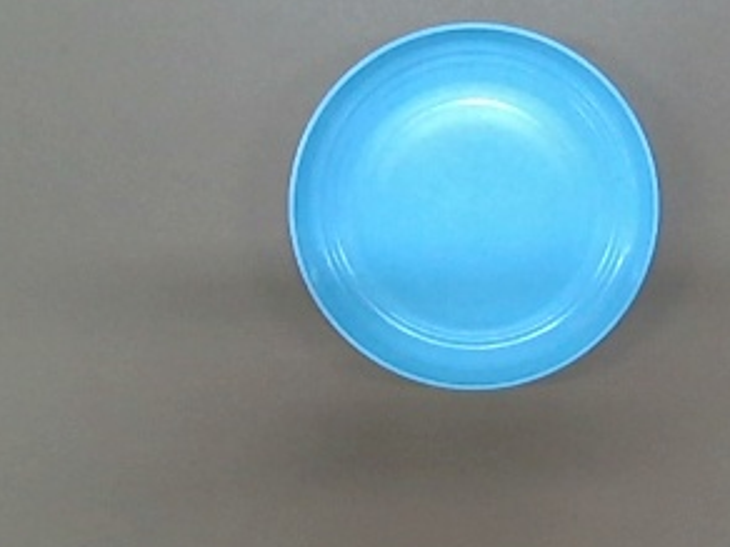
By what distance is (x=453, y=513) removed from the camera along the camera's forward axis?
1.893 feet

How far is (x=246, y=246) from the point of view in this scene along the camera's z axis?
0.56 meters

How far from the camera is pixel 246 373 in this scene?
1.875ft

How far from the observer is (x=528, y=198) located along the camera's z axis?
52.7 cm

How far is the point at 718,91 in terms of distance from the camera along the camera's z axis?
1.675ft

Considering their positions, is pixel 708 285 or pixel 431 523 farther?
pixel 431 523

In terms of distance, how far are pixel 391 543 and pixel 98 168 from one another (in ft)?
0.91

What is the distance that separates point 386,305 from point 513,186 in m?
0.10

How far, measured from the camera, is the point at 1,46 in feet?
1.79

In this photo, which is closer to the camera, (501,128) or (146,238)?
(501,128)

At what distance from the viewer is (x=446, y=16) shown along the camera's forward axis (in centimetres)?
51.8

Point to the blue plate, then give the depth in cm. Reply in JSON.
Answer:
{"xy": [476, 203], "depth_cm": 53.1}

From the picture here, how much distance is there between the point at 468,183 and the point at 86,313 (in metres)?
0.23

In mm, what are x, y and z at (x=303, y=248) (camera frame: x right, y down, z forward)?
(-32, -13, 528)

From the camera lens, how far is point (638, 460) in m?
0.56

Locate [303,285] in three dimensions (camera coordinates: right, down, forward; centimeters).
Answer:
(-3.3, 0.7, 55.7)

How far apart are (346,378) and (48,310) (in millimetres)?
175

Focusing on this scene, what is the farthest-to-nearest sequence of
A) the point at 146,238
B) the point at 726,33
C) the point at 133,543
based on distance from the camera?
the point at 133,543 > the point at 146,238 > the point at 726,33
